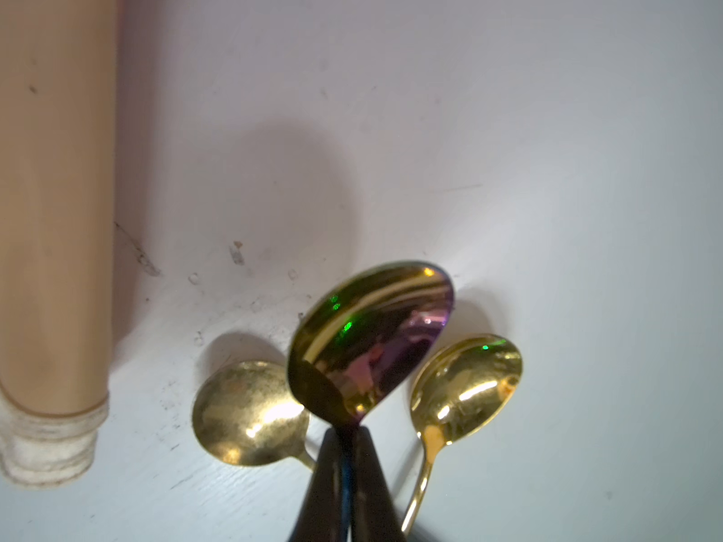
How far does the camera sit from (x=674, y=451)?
0.165 metres

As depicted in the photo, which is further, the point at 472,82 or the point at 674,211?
the point at 674,211

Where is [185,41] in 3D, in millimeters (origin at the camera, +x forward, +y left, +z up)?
(83, 50, 61)

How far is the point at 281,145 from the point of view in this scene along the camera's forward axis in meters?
0.096

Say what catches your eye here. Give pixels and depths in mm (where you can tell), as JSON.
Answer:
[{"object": "shiny gold spoon", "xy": [467, 384], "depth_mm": 119}, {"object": "dull gold spoon", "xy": [251, 413], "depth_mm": 110}, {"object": "rainbow spoon", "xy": [370, 338]}, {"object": "cloth", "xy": [12, 188], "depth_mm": 71}]

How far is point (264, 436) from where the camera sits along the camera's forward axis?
11.3cm

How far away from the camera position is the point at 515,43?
10.3cm

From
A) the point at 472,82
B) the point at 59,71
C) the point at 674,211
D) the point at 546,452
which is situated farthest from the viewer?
the point at 546,452

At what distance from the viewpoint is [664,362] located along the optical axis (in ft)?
0.485

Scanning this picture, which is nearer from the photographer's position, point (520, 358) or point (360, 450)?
point (360, 450)

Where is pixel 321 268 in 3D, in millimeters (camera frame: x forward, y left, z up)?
(110, 15, 1)

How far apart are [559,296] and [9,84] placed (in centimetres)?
18.2

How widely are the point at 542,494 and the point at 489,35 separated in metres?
0.189

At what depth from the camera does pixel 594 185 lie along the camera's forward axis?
0.120 m

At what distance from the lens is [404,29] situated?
9.6 cm

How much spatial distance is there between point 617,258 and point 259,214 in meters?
0.140

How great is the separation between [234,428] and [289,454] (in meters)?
0.026

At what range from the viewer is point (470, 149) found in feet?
0.358
